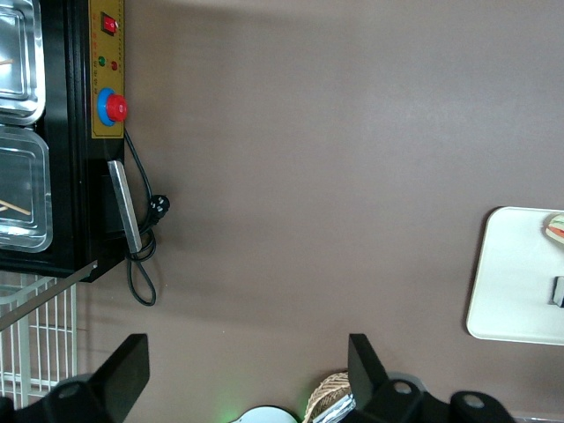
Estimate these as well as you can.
Guess how far the surface at [315, 347] is from the lens.
0.661 m

Guess how far the surface at [413, 322] is from the lens.
0.640 m

Guess how far the surface at [515, 211] is from the lens.
0.582 m

Guess how far the surface at [328, 141] is from the lens.
0.580 m

Guess how far the surface at [279, 383] is from the lens.
0.681 m

